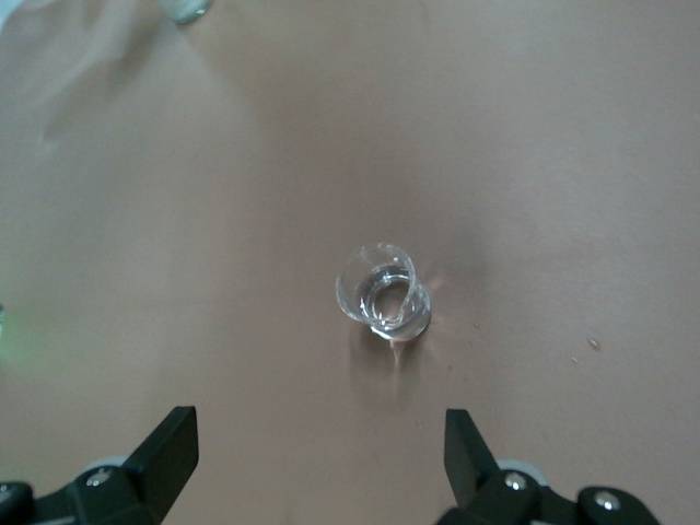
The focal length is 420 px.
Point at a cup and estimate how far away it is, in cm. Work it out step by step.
Position in the image: (380, 292)
Edge pixels: (366, 325), (409, 258)
Size in pixels = sqrt((409 - 366)**2 + (325 - 258)**2) = 80 px
Actual size ~ 5.6 cm
Distance from the camera = focal length * actual size / size in pixels = 420 * 5.6 / 80 = 29.4 cm
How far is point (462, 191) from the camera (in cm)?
30.9
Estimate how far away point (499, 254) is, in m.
0.28
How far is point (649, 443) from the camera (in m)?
0.21
